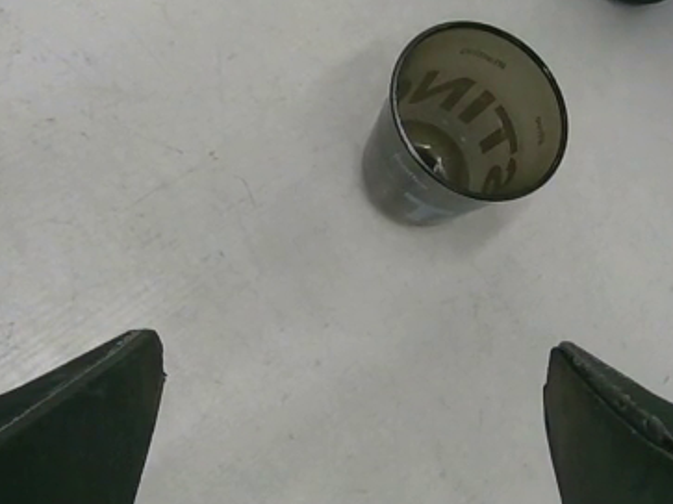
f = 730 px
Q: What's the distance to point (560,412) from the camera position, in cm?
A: 13.2 centimeters
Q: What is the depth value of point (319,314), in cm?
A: 38.6 centimeters
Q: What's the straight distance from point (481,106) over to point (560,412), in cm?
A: 27.4 centimeters
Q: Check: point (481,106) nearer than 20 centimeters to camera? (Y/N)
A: N
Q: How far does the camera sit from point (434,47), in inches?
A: 13.6 inches
